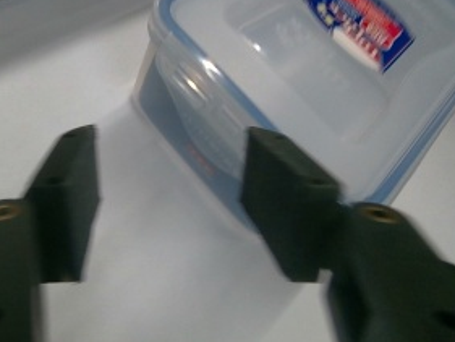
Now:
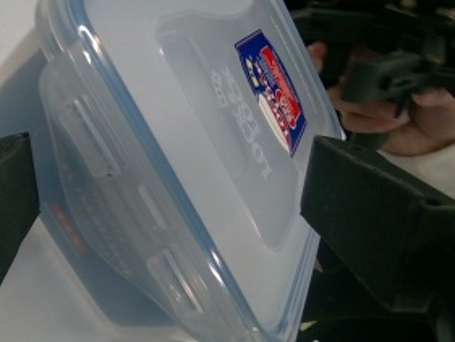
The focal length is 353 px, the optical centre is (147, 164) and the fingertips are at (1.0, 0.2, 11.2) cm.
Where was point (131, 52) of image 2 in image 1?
[209, 28]
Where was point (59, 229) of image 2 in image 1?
[195, 163]
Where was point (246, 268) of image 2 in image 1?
[333, 157]
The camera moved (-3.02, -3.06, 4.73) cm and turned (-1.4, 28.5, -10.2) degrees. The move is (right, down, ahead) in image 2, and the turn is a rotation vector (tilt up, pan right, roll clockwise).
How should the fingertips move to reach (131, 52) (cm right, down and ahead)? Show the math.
In image 1: (209, 28)
Lens distortion: small
Without the rotation = (209, 28) rotated by (1.4, -28.5, 10.2) degrees = (55, 12)
Disparity in x = 55 − 131 = -76 px
Pixels from centre = 55 − 147 = -92 px
Depth = (focal length × move right − pixels from centre × move ahead) / disparity = (353 × (-3.02) − (-92) × 4.73) / (-76) = (-1066.06 − (-435.16)) / (-76) = -630.9 / (-76) = 8.3 cm
Right of the camera = (x − centre x) × depth / focal length = (131 − 147) × 8.3 / 353 = -0.4 cm
Down from the camera = (y − centre y) × depth / focal length = (52 − 164) × 8.3 / 353 = -2.6 cm
From the fingertips = (right, down, depth) − fingertips = (-0.4, -2.6, 8.3) − (1.0, 0.2, 11.2) = (-1.4, -2.8, -2.9) cm
Would closing now pinch that exact spot? no
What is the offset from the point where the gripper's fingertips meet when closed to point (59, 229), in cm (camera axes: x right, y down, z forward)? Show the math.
In image 1: (195, 163)
Lens distortion: small
Without the rotation = (195, 163) rotated by (1.4, -28.5, 10.2) degrees = (14, 146)
Disparity in y = 146 − 229 = -83 px
Pixels from centre = 146 − 164 = -18 px
Depth = (focal length × move down − pixels from centre × move ahead) / disparity = (353 × (-3.06) − (-18) × 4.73) / (-83) = (-1080.18 − (-85.14)) / (-83) = -995.04 / (-83) = 12.0 cm
Right of the camera = (x − centre x) × depth / focal length = (59 − 147) × 12.0 / 353 = -3.0 cm
Down from the camera = (y − centre y) × depth / focal length = (229 − 164) × 12.0 / 353 = 2.2 cm
From the fingertips = (right, down, depth) − fingertips = (-3.0, 2.2, 12.0) − (1.0, 0.2, 11.2) = (-4.0, 2.0, 0.8) cm
Would closing now pinch that exact spot? no
